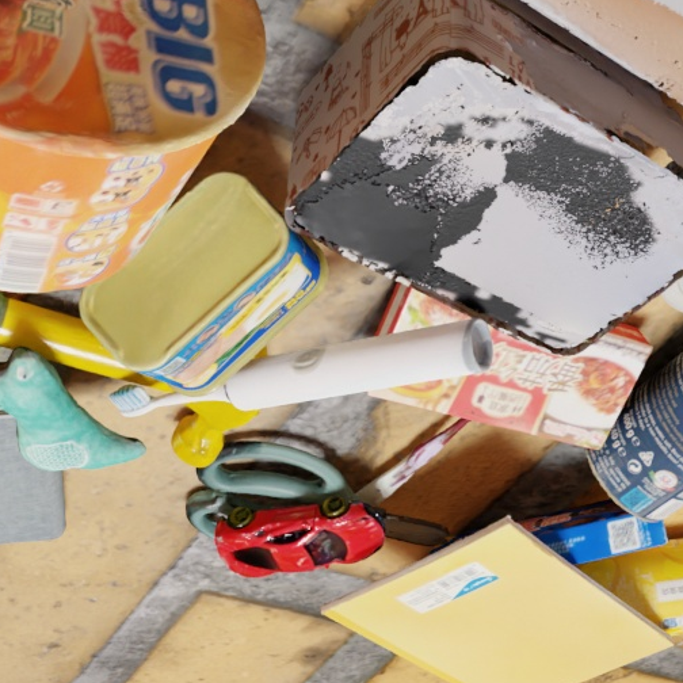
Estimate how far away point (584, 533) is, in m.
0.808
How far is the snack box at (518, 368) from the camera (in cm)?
70.0
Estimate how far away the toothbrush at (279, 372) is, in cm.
62.7
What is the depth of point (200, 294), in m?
0.553
